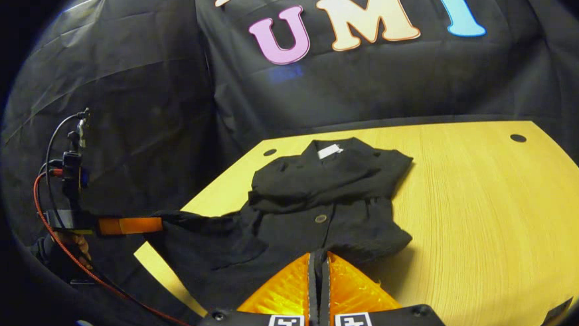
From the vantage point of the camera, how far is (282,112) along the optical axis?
3.611ft

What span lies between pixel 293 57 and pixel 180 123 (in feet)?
2.228

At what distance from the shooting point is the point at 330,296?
0.282 feet

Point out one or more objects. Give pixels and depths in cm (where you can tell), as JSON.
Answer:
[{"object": "table", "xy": [490, 221], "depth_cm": 21.5}, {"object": "red cable", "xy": [64, 247]}]

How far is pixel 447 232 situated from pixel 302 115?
0.913 meters

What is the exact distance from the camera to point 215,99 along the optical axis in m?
1.210

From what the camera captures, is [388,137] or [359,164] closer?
[359,164]

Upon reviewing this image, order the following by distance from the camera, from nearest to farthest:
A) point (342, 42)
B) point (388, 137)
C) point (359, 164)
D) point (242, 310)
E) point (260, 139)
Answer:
point (242, 310)
point (359, 164)
point (388, 137)
point (342, 42)
point (260, 139)

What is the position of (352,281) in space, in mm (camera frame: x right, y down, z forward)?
(33, 72, 98)

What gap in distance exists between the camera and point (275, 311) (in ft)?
0.249

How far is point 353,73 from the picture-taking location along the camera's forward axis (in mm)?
821

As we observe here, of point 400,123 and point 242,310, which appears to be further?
point 400,123

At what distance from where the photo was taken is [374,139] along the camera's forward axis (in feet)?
2.051

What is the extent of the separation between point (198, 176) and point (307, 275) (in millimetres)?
1175

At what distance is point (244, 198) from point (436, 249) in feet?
1.469

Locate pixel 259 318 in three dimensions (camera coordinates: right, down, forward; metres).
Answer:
(-0.014, 0.068, 0.065)

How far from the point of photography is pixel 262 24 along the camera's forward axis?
86.0cm

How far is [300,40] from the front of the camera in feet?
2.739
